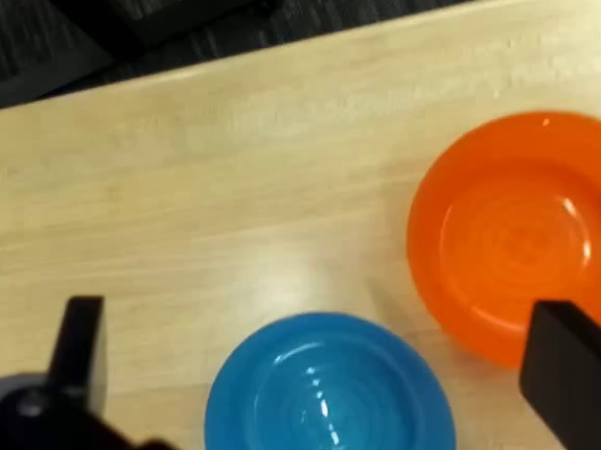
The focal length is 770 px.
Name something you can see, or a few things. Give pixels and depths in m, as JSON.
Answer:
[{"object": "blue bowl", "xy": [332, 398], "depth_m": 0.417}, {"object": "orange bowl", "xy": [519, 218], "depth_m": 0.422}]

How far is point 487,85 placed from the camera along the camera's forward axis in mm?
430

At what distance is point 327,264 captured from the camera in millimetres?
431

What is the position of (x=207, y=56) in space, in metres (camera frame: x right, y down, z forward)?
(-0.184, -0.330, 1.502)

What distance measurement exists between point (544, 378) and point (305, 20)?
4.602ft

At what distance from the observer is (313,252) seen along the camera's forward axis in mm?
432

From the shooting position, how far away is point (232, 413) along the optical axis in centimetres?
42.5

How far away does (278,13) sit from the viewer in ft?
4.93

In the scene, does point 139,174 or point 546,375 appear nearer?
point 546,375

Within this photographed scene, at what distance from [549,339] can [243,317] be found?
0.29m

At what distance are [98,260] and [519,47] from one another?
0.26m

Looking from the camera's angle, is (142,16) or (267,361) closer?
(267,361)

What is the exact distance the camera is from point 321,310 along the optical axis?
430 mm

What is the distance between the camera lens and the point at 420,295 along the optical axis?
0.41 metres

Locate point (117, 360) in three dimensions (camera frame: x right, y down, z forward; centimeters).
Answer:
(-10.7, 8.0, 43.8)

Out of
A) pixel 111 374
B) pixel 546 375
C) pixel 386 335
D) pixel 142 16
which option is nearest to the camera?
pixel 546 375

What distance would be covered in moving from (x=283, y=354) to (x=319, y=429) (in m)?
0.04

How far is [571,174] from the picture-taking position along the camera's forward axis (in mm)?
416
